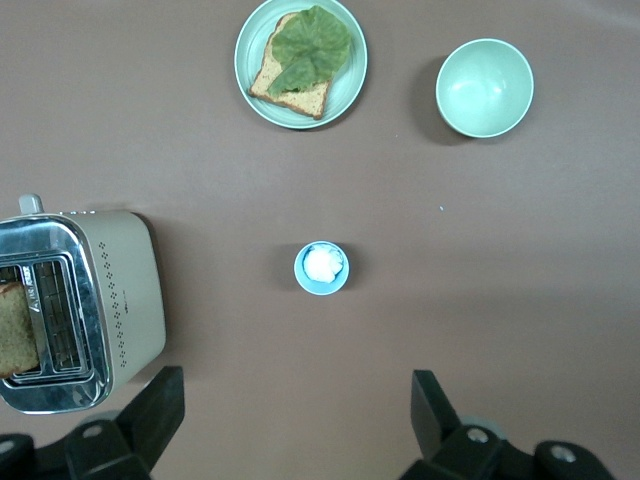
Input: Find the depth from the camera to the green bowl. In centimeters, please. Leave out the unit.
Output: 57.5
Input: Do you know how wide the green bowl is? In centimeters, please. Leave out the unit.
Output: 13.3
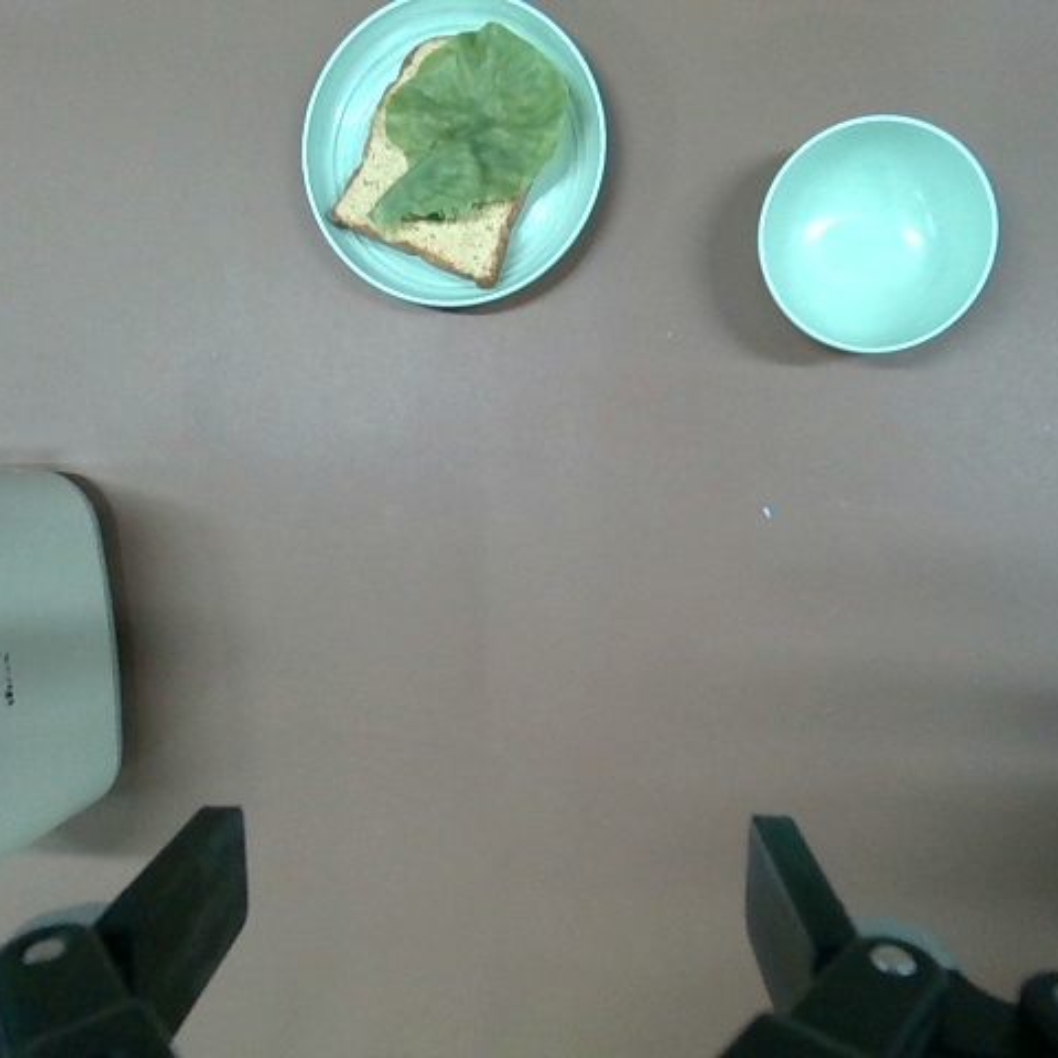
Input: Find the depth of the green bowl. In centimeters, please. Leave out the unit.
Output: 52.9
